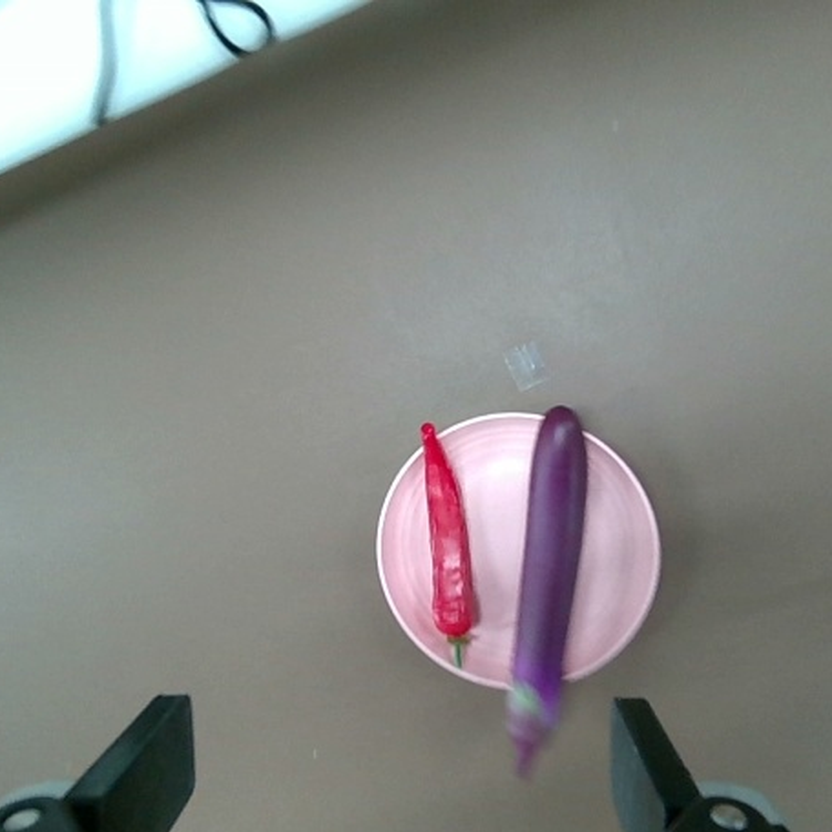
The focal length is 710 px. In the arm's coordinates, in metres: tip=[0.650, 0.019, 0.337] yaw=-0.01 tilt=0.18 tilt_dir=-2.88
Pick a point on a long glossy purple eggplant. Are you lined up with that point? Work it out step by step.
Long glossy purple eggplant: at (559, 478)
Spot straight below the gripper: (520, 467)
Gap right in the image ≈ 0.028 m
Gap up in the image ≈ -0.001 m
Image right, in the arm's axes = (cos(yaw), sin(yaw)) = (cos(-0.01), sin(-0.01)) = (1.000, -0.010)
Image up, in the arm's axes = (-sin(yaw), cos(yaw)) = (0.010, 1.000)
Move = gap right × image right + gap up × image up = 0.028 × (1.000, -0.010) + (-0.001) × (0.010, 1.000) = (0.028, -0.001) m
New position = tip + move = (0.650, 0.019) + (0.028, -0.001) = (0.678, 0.018) m
Length of the move = √(0.028² + (-0.001)²) = 0.028 m
Lined up (within 0.02 m)? 0.028 ≥ 0.02, so no
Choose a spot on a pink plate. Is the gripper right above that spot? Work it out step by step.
Pink plate: at (489, 447)
Spot straight below the gripper: (520, 467)
Gap right in the image ≈ -0.021 m
Gap up in the image ≈ 0.015 m
Image right, in the arm's axes = (cos(yaw), sin(yaw)) = (cos(-0.01), sin(-0.01)) = (1.000, -0.010)
Image up, in the arm's axes = (-sin(yaw), cos(yaw)) = (0.010, 1.000)
Move = gap right × image right + gap up × image up = -0.021 × (1.000, -0.010) + 0.015 × (0.010, 1.000) = (-0.021, 0.015) m
New position = tip + move = (0.650, 0.019) + (-0.021, 0.015) = (0.629, 0.034) m
Length of the move = √((-0.021)² + 0.015²) = 0.026 m
Lined up (within 0.02 m)? 0.026 ≥ 0.02, so no
